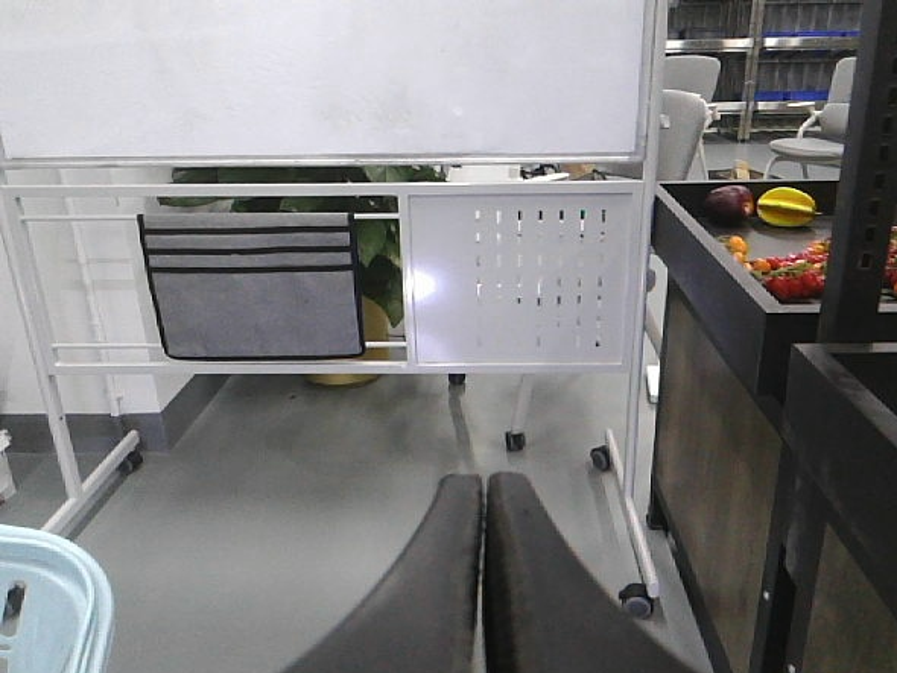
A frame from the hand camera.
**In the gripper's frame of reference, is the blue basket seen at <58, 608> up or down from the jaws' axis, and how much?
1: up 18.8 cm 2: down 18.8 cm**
2

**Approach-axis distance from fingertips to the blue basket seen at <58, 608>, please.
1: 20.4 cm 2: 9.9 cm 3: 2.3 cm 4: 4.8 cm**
1

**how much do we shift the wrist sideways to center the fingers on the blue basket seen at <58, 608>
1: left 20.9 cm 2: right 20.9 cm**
1

